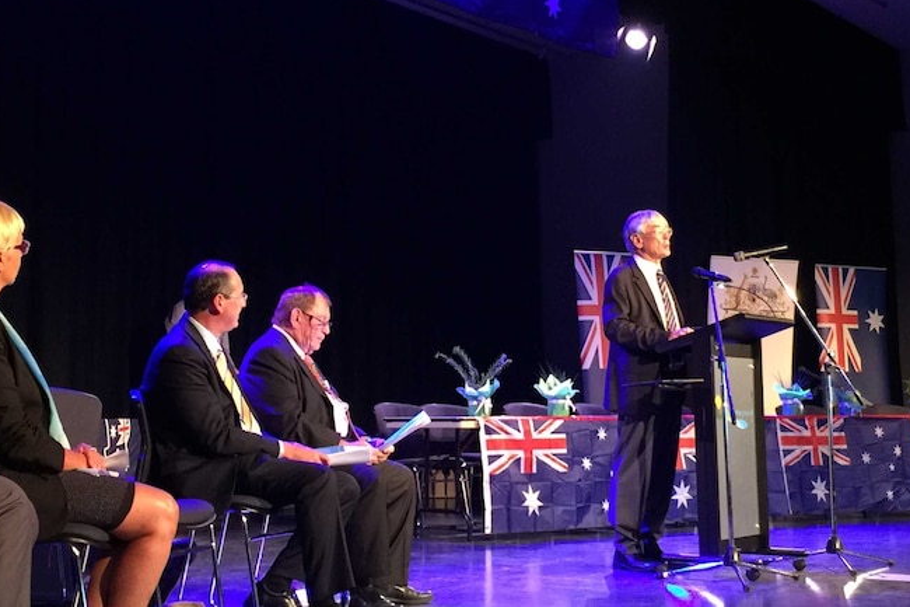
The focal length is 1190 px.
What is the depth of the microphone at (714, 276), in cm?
454.3
